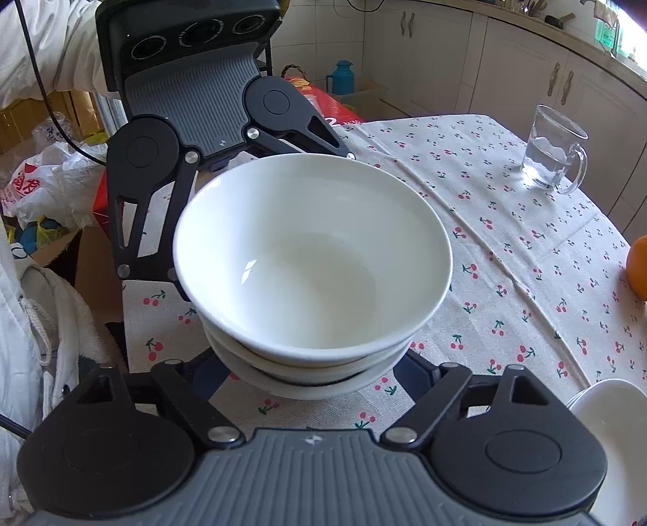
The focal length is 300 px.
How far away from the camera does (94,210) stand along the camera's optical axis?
322 millimetres

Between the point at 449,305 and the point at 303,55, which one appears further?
the point at 303,55

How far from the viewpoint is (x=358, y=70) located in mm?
1550

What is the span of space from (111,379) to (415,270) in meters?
0.118

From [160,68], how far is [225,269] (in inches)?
4.62

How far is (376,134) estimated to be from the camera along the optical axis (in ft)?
1.163

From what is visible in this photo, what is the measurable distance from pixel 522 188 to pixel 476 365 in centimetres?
26.1

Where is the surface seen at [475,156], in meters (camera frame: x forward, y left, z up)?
(0.334, -0.215, 0.160)

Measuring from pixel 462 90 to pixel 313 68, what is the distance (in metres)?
0.868

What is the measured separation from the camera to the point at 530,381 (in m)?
0.070

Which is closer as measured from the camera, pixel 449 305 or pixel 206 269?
pixel 206 269

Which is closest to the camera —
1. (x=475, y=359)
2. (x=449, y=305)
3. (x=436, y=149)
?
(x=475, y=359)

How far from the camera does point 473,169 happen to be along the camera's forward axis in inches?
12.39

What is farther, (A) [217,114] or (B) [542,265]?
(B) [542,265]

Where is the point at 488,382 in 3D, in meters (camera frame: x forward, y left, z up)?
(0.080, -0.055, -0.033)

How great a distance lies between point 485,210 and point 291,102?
0.220 meters

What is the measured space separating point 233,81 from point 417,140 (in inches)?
11.06

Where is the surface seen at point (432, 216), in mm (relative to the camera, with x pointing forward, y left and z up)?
(118, -50, 26)

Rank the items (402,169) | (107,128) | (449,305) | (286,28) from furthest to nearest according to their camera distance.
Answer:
1. (286,28)
2. (107,128)
3. (402,169)
4. (449,305)

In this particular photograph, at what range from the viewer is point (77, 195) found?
544 mm

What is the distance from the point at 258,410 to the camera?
6.35 inches

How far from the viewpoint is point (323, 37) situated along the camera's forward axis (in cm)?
131.0

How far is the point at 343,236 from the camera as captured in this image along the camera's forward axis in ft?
0.491
